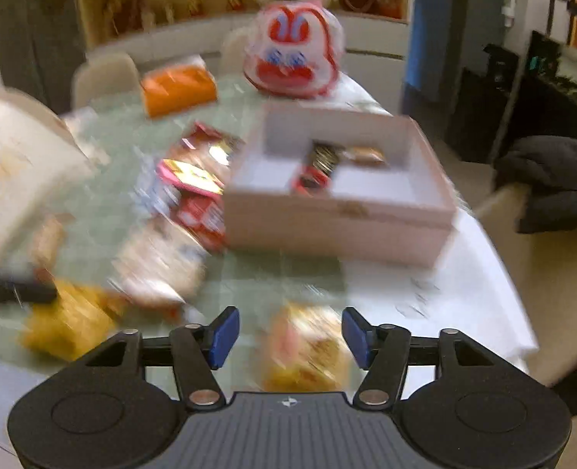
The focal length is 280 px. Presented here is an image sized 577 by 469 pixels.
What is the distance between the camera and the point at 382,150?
36.6 cm

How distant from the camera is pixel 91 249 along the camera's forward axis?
26.6 centimetres

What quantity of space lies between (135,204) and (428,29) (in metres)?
3.56

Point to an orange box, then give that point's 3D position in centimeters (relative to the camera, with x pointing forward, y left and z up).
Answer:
[178,85], at (49.7, 22.3, 30.5)

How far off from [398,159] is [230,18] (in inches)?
47.89

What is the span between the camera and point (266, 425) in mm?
46

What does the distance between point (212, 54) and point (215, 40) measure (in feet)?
0.24

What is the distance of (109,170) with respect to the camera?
382 mm

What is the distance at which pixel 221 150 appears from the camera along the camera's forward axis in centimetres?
34.2

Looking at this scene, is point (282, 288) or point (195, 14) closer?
point (282, 288)

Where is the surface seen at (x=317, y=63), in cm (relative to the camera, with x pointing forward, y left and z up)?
(48.8, -5.6, 33.4)

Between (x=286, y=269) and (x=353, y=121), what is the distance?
0.23 m

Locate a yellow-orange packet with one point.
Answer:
(308, 347)

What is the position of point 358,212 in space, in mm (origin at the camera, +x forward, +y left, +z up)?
(217, -54, 17)

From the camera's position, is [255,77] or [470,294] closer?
[470,294]

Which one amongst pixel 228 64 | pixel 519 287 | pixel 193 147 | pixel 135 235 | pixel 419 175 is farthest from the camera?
pixel 228 64

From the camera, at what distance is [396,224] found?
0.715 ft

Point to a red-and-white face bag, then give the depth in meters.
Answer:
(294, 49), 0.480 meters

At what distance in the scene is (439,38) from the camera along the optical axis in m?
2.24

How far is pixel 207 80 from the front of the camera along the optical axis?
527 millimetres
